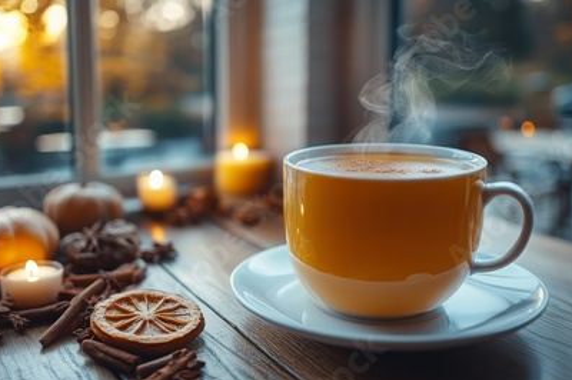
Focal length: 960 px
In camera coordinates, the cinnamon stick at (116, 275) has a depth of 58.4 cm.
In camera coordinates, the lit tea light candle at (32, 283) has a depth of 55.5 cm.
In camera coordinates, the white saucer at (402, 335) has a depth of 46.9 cm.
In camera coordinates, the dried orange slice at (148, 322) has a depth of 50.5 cm.
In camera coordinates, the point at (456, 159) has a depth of 50.3 cm.
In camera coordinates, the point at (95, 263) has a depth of 61.2 cm.
